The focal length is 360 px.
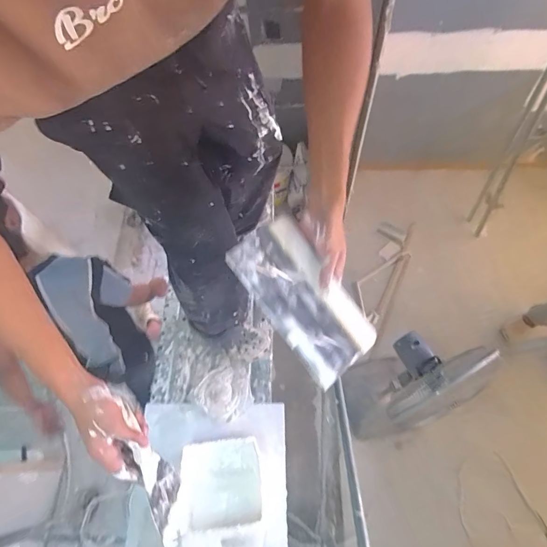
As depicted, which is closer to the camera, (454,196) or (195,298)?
(195,298)

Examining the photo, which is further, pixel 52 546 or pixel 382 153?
pixel 382 153

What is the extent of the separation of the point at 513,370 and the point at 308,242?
1.902 meters

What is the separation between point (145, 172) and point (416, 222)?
6.913ft

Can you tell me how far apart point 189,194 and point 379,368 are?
1.705 m

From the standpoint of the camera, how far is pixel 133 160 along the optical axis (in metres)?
0.549

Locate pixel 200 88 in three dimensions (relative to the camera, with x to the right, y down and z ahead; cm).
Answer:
(-12.3, -31.3, 60.5)

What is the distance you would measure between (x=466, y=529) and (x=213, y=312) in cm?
162.3

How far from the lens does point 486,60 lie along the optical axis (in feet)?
5.903

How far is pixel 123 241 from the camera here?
91.15 inches

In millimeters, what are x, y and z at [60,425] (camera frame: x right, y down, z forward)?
(-755, 538, 1264)

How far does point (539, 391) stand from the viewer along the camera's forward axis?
5.950ft

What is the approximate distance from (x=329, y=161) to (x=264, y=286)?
0.206 metres

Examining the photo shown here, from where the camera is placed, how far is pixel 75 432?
1.870 m

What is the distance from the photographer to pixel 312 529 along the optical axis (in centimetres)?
157.7

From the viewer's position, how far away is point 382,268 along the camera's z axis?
2.327m

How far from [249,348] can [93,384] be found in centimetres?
64.0

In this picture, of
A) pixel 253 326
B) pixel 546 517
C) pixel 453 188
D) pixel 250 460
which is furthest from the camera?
pixel 453 188

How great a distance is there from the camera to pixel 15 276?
0.478 metres

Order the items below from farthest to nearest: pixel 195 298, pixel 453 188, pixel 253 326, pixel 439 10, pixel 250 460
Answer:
pixel 453 188 > pixel 439 10 > pixel 253 326 > pixel 250 460 > pixel 195 298

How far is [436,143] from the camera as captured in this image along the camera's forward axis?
2.161 metres

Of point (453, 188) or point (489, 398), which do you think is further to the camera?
point (453, 188)

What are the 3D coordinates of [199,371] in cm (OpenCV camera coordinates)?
(-23.3, 31.0, 113.0)
